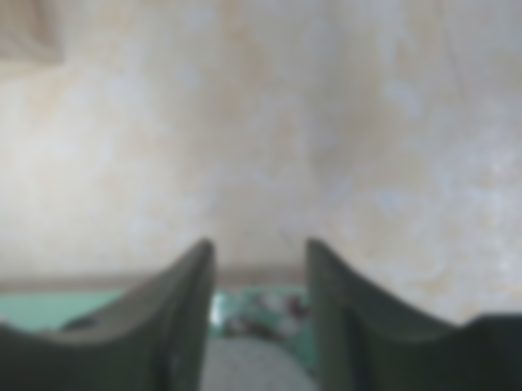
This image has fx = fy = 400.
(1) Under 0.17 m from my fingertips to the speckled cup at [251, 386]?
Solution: yes
